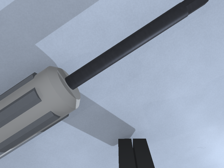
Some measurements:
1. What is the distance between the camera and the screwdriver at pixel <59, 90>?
7.1cm
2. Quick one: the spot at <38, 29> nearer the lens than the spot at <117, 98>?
Yes
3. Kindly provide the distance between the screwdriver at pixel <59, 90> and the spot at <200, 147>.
12.5cm
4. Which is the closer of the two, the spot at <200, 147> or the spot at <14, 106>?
The spot at <14, 106>
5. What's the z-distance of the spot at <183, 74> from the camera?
10.6cm
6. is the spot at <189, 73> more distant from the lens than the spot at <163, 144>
No
